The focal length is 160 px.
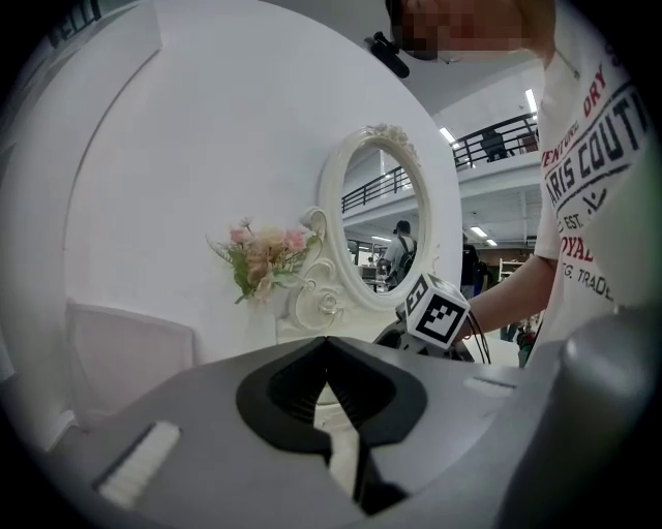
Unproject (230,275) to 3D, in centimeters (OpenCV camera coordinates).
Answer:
(-22.9, 3.0, 32.6)

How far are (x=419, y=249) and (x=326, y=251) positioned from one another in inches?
18.85

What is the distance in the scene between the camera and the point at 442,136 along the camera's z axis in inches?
32.80

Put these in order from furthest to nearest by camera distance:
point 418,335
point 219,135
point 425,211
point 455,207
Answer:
point 455,207 > point 425,211 > point 219,135 > point 418,335

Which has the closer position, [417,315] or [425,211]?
[417,315]

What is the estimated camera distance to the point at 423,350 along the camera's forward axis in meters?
0.18

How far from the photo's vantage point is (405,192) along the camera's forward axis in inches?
24.05

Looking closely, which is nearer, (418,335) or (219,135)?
(418,335)

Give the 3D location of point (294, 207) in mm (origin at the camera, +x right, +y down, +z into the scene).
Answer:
(-91, -146, 391)

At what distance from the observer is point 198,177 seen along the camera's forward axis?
0.28 meters

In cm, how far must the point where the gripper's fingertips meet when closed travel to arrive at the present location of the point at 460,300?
16.9

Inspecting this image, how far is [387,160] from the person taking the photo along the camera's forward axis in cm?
53.8

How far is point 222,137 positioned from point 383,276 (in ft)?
2.15

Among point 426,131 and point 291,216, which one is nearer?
point 291,216

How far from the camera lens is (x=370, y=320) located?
0.48 m

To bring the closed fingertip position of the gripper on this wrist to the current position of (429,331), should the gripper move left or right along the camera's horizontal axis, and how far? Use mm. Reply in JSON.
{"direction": "right", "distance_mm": 119}

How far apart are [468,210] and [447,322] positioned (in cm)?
435.1

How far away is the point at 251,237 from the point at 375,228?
16.56 inches

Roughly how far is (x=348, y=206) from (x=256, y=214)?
0.26 meters

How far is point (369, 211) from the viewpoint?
1.680 feet

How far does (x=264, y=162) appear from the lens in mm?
350

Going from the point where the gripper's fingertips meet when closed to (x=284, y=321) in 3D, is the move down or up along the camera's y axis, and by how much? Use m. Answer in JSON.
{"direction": "down", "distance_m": 0.094}

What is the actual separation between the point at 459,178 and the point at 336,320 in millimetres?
3429

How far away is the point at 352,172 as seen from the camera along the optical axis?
44.8cm

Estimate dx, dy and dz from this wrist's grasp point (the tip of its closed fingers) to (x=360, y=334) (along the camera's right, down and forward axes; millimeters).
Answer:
(90, 172, 350)

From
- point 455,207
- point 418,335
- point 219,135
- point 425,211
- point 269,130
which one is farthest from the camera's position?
point 455,207

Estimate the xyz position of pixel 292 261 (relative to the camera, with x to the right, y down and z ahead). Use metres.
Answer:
(-0.069, -0.001, 0.289)
